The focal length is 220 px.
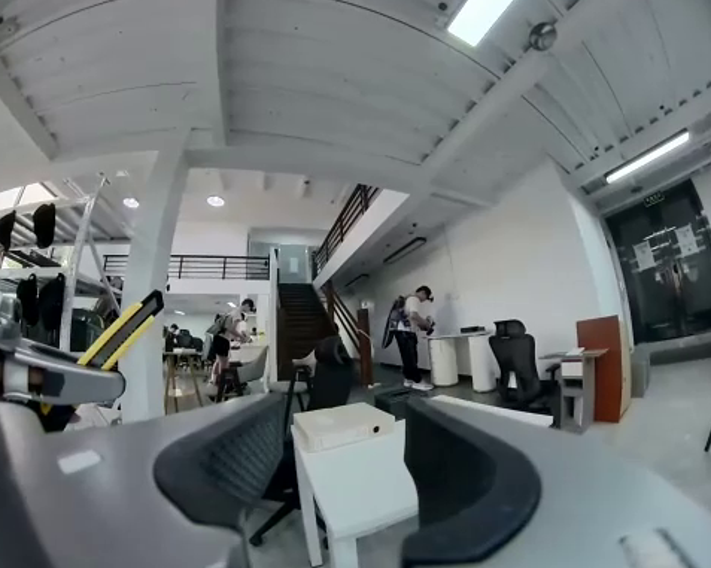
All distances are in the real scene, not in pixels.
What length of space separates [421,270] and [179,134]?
4.012 m

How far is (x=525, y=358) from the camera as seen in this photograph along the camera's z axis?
1766 millimetres

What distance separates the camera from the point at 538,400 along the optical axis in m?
1.703

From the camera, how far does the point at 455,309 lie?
133.78 inches

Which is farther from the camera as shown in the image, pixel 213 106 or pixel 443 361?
pixel 443 361

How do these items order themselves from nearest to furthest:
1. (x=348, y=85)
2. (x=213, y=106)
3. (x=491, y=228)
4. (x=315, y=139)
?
(x=213, y=106), (x=348, y=85), (x=315, y=139), (x=491, y=228)

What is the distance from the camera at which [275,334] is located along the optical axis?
123.82 inches

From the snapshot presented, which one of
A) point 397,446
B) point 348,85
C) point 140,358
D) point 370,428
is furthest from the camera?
point 348,85

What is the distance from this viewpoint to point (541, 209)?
2.179 meters

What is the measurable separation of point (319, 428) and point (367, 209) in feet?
11.523

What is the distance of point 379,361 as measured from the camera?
5047 millimetres

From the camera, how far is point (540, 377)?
6.030 feet

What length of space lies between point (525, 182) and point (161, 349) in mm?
4092

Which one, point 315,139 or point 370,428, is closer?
point 370,428

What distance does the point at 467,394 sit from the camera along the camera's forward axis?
2471mm

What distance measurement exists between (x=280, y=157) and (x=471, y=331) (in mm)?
3034

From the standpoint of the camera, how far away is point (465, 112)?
162.6 cm

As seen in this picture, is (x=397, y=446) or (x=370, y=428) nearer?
(x=397, y=446)

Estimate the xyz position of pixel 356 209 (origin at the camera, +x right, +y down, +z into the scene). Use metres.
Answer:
(0.036, -1.434, 4.180)

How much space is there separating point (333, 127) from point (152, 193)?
159.3cm

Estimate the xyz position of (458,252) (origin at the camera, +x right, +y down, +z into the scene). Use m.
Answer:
(1.633, -0.497, 3.381)

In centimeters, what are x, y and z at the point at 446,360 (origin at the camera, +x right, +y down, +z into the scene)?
(131.6, 109.0, 302.1)

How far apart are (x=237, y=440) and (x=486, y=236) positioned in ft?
11.491
